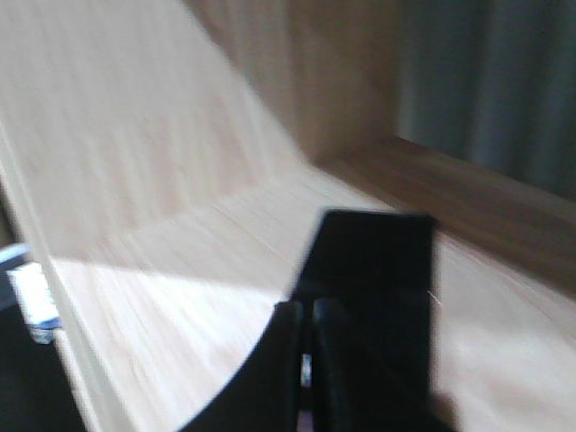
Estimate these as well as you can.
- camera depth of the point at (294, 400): 78 mm
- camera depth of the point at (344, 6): 388 mm
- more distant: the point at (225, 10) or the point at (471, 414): the point at (225, 10)
